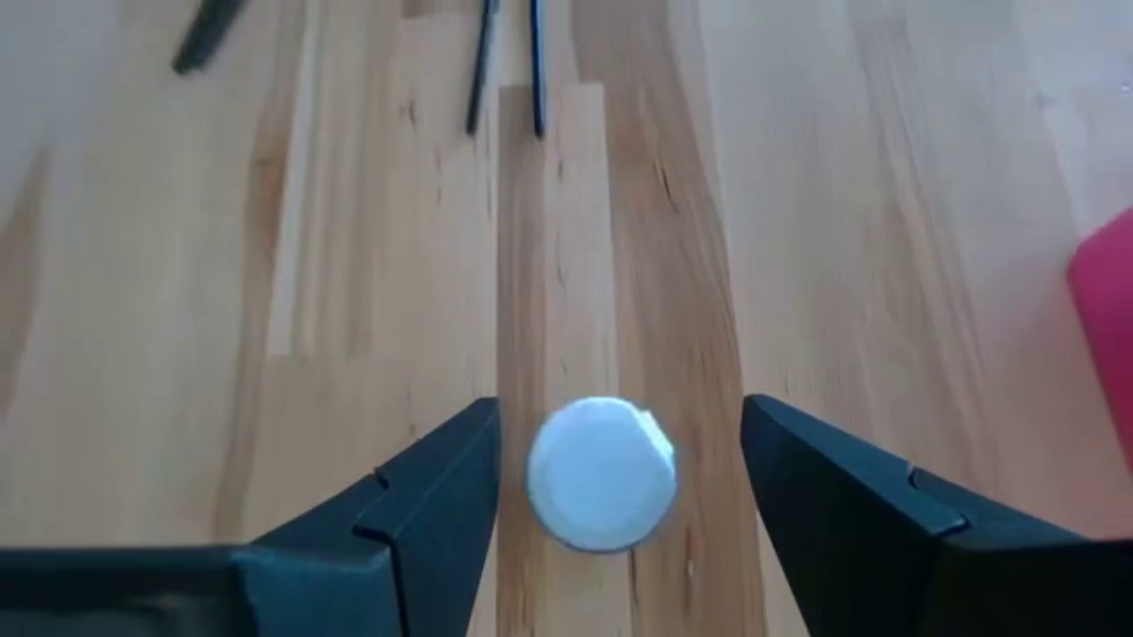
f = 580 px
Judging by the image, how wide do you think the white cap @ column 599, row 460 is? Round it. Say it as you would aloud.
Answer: Three centimetres
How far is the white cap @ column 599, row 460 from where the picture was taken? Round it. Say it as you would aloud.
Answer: Ten centimetres
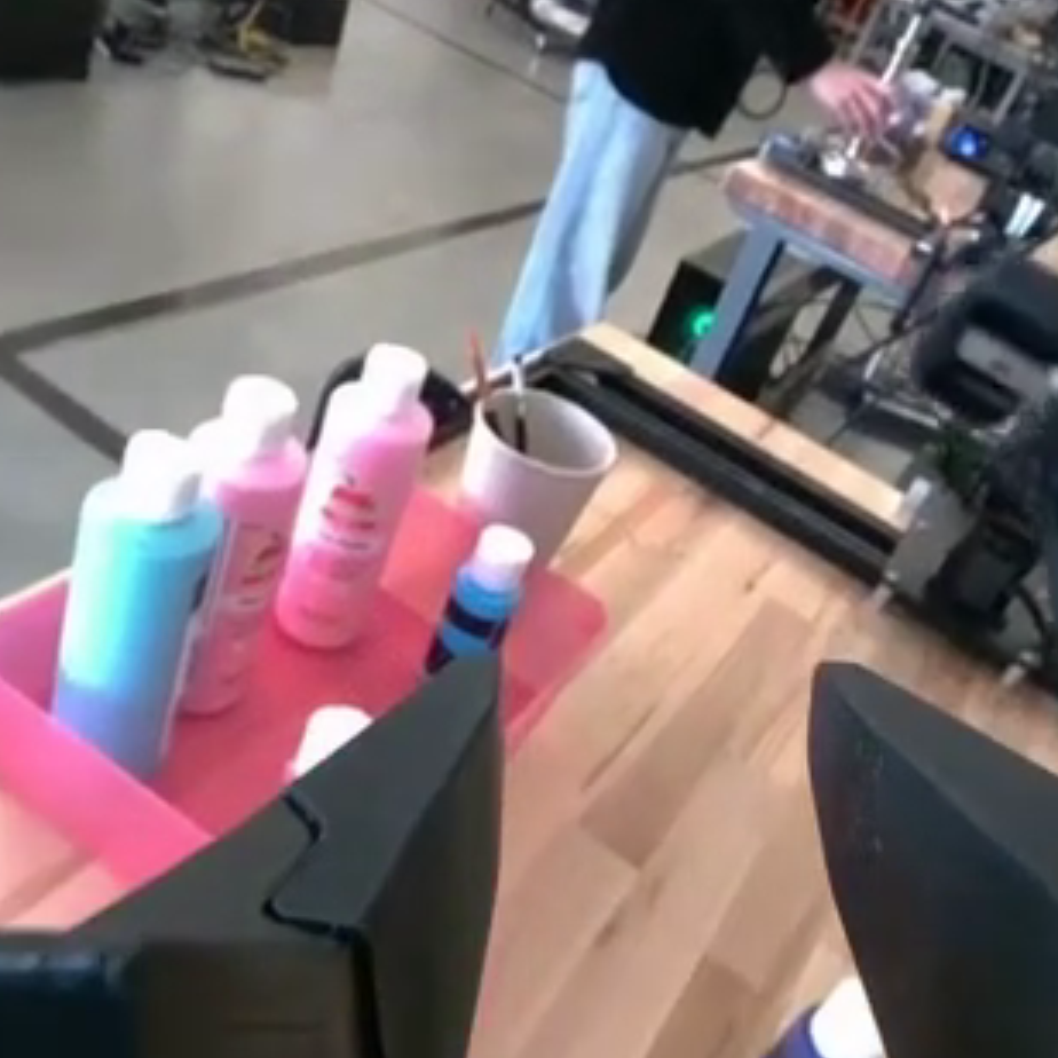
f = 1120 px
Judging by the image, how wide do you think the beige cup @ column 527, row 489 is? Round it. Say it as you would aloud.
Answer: Seven centimetres
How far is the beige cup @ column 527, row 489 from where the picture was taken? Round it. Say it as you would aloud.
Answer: Sixty centimetres
